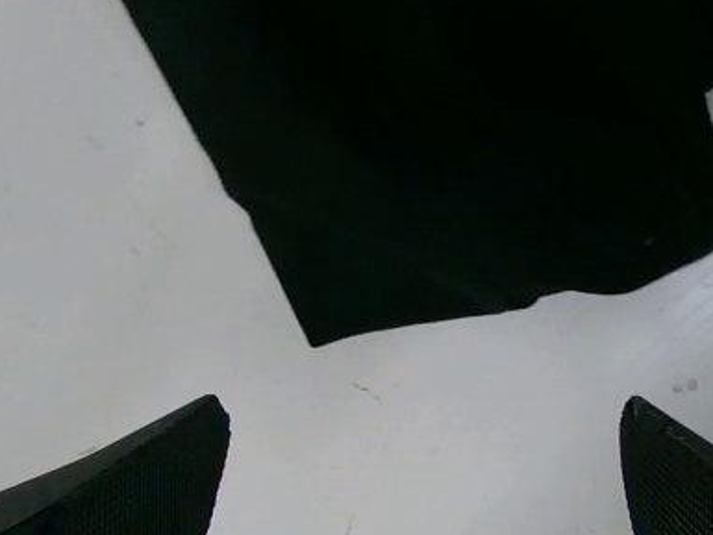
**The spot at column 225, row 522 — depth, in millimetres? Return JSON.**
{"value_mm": 343}

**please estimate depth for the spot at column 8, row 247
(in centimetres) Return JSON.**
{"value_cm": 31}

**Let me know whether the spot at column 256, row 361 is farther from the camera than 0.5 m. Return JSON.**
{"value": false}

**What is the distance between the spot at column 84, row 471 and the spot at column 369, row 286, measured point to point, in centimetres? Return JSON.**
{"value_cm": 17}

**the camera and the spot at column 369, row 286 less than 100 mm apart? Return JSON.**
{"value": false}

